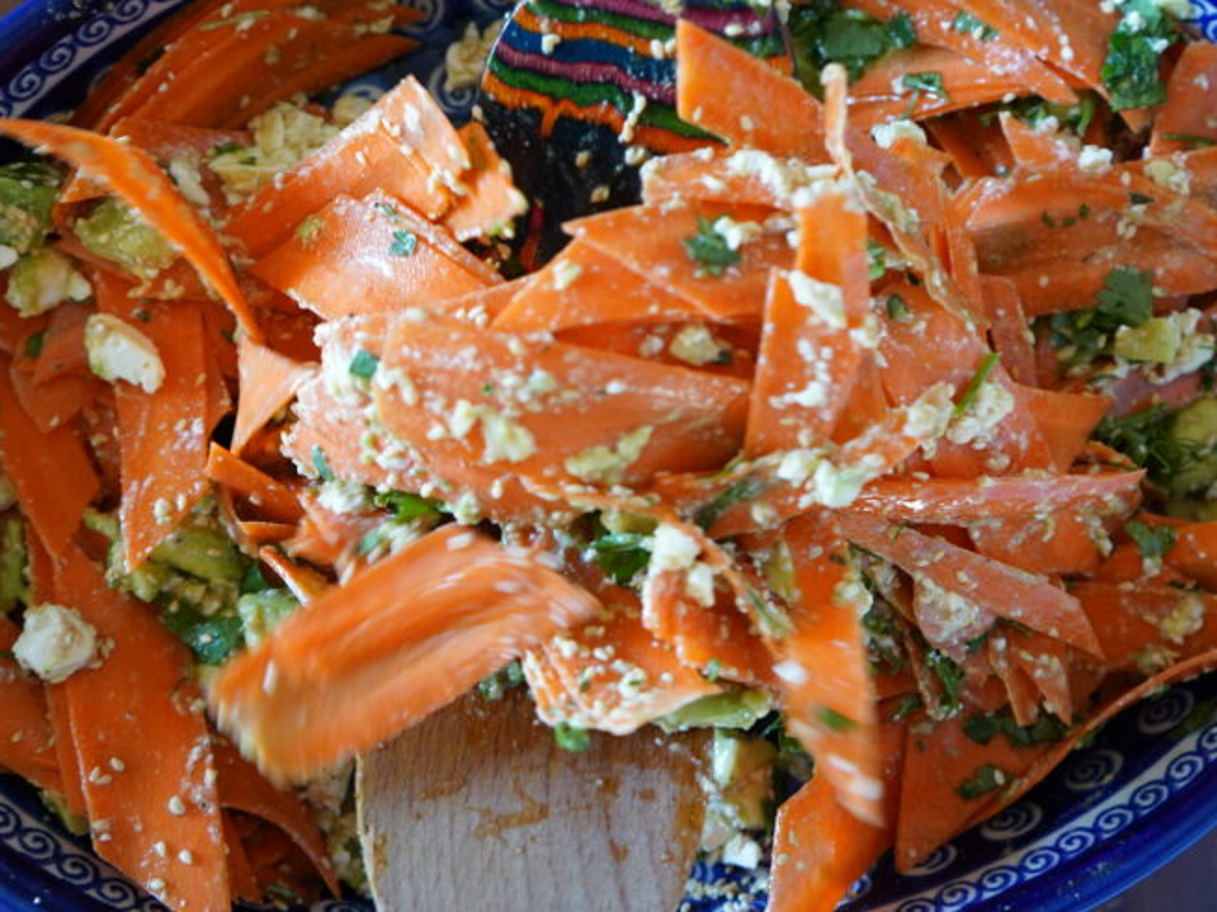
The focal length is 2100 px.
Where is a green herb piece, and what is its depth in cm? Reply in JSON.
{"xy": [1136, 54], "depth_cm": 40.7}
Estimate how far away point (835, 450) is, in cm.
34.6
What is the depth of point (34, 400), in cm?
39.8
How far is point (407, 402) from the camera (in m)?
0.344
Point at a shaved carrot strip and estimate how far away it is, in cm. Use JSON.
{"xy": [389, 651], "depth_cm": 34.4}
